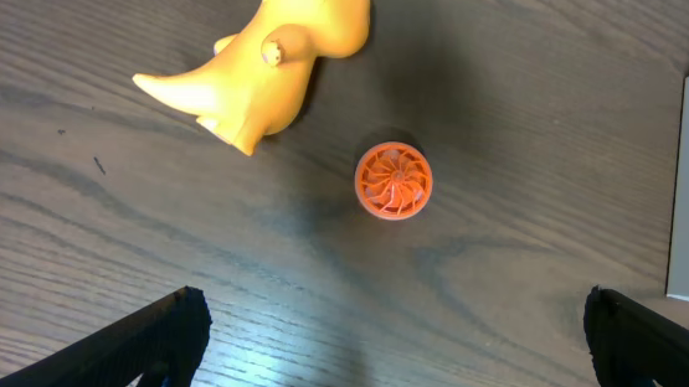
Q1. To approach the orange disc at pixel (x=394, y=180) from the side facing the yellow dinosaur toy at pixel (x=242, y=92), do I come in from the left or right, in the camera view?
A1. left

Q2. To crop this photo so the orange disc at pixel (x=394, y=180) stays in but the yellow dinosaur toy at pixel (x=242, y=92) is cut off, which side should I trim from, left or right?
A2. left

